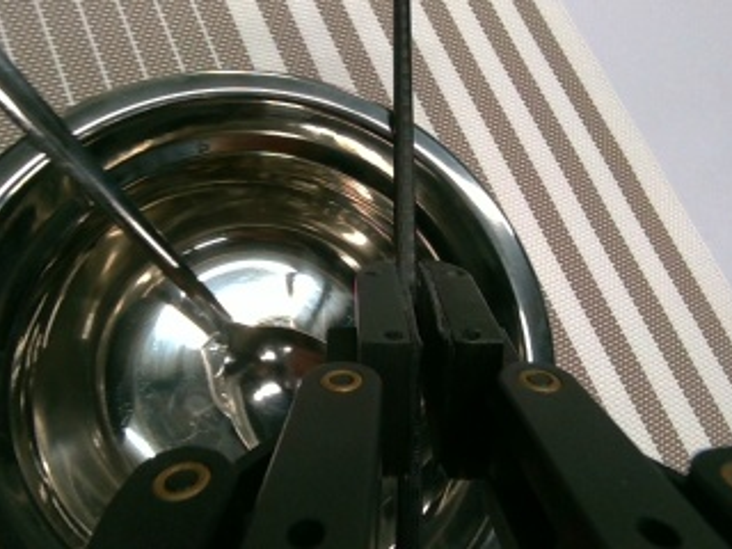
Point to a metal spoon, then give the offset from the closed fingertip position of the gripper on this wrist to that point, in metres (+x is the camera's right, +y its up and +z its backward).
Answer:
(88, 172), offset (-0.072, 0.029, 0.004)

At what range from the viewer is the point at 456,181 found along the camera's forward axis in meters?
0.127

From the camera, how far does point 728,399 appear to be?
190 millimetres

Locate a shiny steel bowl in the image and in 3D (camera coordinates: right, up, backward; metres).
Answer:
(28,378), at (-0.079, -0.024, -0.115)

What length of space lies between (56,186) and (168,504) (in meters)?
0.085

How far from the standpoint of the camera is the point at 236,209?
0.482ft

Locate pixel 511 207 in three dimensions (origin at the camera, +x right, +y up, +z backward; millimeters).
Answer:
(56, 26, -191)

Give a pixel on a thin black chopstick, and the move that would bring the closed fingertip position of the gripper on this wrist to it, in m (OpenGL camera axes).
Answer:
(403, 138), offset (-0.001, 0.041, -0.013)

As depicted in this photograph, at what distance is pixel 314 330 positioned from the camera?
152 millimetres

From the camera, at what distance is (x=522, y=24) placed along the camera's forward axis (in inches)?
8.69

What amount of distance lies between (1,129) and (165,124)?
78mm

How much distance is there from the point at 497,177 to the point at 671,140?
0.093 meters

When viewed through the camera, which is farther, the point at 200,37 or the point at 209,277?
the point at 200,37

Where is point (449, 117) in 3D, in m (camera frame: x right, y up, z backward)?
(0.033, 0.062, -0.197)

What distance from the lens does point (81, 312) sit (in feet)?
0.416

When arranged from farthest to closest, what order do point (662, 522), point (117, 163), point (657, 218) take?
point (657, 218) > point (117, 163) > point (662, 522)

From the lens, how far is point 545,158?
20.2cm

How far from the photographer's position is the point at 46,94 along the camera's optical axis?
0.531ft

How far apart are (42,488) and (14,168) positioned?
0.233 ft

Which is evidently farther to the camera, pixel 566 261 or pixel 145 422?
pixel 566 261
